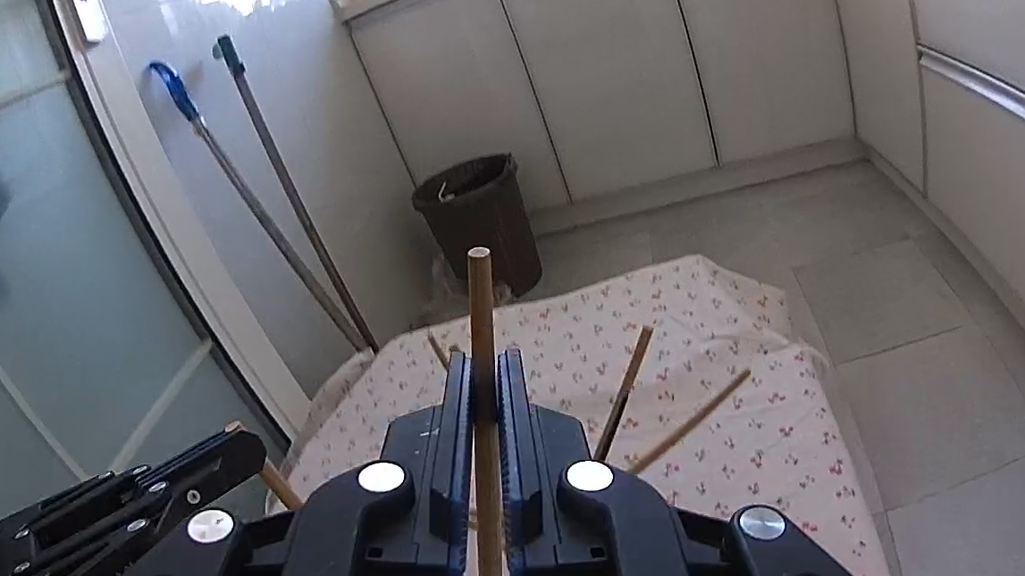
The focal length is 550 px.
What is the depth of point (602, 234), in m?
1.42
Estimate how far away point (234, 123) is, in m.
0.88
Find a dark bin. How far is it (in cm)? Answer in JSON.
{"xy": [473, 204], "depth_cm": 117.5}
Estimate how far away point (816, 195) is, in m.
1.19
